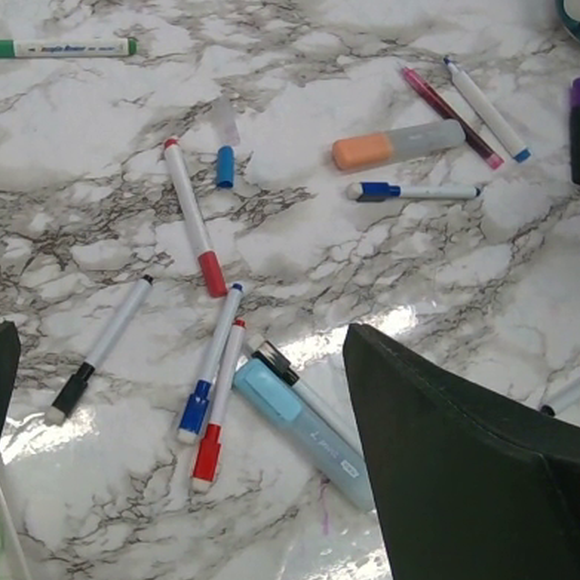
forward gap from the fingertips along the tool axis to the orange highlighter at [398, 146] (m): 0.281
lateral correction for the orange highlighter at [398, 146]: right
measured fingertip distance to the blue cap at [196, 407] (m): 0.224
